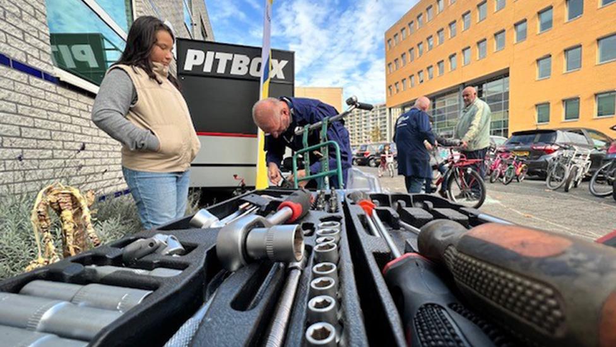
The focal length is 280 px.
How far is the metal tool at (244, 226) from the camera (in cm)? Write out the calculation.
Opposite edges: (215, 249), (312, 202)
Real span across the view ≈ 22.0 cm
Span in the image = √((312 - 215)² + (249 - 202)²) = 108 px
Depth = focal length × real span / span in the image = 280 × 22.0 / 108 = 57.0 cm
